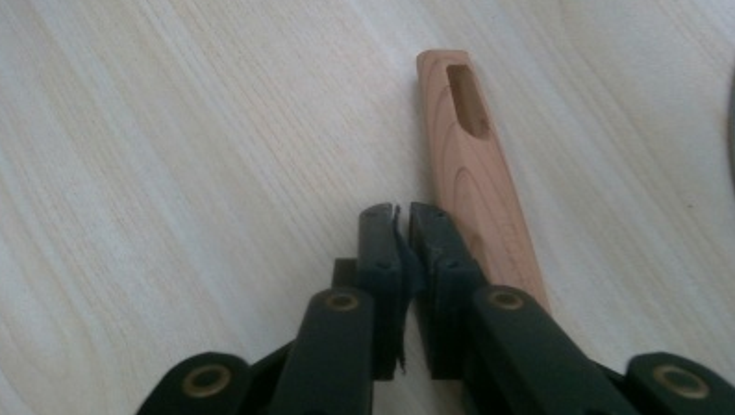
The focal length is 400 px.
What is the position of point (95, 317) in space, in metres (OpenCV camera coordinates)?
(-0.079, 0.032, 0.114)

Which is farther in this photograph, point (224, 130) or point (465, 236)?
point (224, 130)

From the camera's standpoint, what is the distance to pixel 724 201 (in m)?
0.115

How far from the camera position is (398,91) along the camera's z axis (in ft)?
0.396

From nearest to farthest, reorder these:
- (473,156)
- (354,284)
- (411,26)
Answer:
(354,284) → (473,156) → (411,26)

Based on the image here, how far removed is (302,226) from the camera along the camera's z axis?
0.383ft

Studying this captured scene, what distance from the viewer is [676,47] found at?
0.394 feet

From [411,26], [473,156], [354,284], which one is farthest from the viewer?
[411,26]

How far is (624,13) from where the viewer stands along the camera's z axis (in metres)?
0.122

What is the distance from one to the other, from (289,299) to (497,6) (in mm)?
108

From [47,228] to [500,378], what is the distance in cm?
13.1

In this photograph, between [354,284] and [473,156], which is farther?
[473,156]

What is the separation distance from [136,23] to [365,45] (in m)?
0.073

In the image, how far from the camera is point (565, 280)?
11.3cm

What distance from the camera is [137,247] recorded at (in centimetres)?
11.7

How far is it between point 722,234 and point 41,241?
0.647 feet

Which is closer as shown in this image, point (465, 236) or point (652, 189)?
point (465, 236)

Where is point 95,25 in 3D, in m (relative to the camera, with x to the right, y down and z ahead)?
(-0.086, -0.058, 0.125)

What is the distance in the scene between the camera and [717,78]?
0.390 ft

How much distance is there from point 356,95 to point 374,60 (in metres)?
0.012

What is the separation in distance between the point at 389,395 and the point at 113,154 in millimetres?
108

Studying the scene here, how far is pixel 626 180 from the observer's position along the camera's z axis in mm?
116

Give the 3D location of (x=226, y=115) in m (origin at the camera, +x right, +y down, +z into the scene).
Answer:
(-0.043, -0.028, 0.121)
